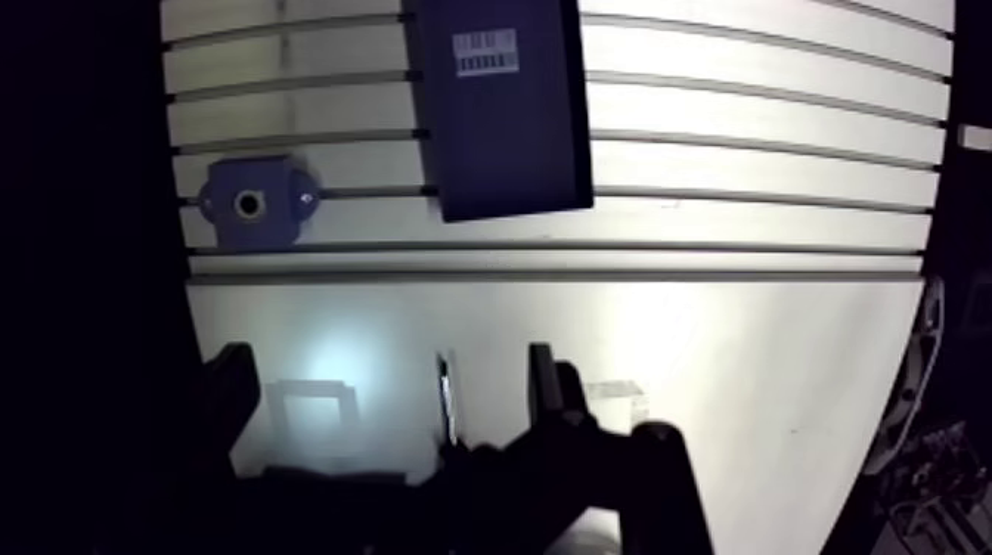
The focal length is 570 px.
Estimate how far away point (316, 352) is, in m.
0.528
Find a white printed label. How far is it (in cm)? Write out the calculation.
Pixel: (487, 56)
Opposite edges: (455, 56), (516, 49)
Span in pixels = √((516 - 455)² + (56 - 49)²) = 61 px
Real span ≈ 4.9 cm
Distance = focal length × real span / span in pixels = 570 × 4.9 / 61 = 45.8 cm
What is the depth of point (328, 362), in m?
0.533
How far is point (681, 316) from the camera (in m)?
0.521
